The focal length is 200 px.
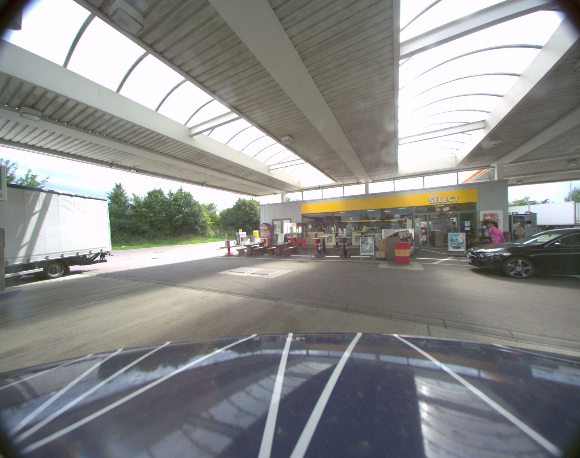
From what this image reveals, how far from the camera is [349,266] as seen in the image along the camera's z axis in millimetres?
9315

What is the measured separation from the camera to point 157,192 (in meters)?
30.0

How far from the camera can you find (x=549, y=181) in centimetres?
1740

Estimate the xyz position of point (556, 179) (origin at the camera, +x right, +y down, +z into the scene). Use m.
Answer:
(21.68, -4.22, 16.62)

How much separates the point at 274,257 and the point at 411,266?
7847mm

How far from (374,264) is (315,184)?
28.6 feet

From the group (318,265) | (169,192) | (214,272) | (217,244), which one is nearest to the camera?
(214,272)

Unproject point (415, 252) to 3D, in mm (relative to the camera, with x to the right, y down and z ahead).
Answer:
(6871, 1163, 11252)

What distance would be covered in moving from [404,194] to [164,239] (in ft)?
99.2

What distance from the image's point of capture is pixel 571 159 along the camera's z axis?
10.5m

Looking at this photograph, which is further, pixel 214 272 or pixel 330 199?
pixel 330 199

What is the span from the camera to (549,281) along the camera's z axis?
6063 mm

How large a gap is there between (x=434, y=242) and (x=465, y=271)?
9.04 m

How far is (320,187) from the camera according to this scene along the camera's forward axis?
16879mm

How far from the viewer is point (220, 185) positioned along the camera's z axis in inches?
581

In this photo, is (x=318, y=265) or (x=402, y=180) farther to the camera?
(x=402, y=180)

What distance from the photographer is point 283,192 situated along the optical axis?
704 inches

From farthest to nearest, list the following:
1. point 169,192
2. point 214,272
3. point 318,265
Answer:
point 169,192, point 318,265, point 214,272

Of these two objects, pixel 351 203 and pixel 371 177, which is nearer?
pixel 371 177

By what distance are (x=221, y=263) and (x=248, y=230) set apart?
3365cm

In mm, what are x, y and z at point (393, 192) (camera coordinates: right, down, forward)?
(7002, -2675, 13940)

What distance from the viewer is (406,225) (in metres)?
14.1

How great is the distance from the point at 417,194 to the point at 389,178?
207cm
